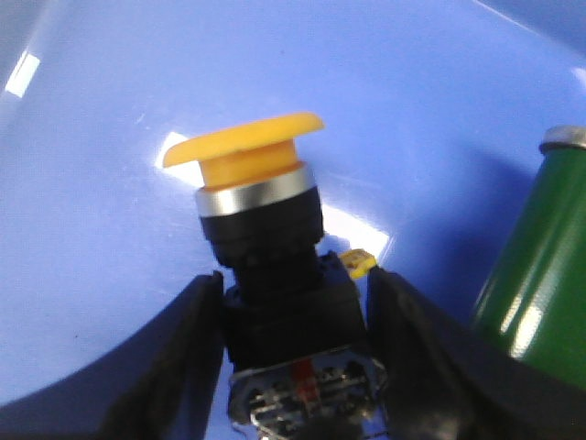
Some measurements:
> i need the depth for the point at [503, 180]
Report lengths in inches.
7.0 in.
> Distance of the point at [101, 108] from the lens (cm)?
17.3 cm.
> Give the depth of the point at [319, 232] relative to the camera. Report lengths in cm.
11.2 cm.
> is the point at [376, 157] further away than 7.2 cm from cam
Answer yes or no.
Yes.
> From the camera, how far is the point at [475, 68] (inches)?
7.0 in.
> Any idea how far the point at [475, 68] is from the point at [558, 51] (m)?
0.033 m.
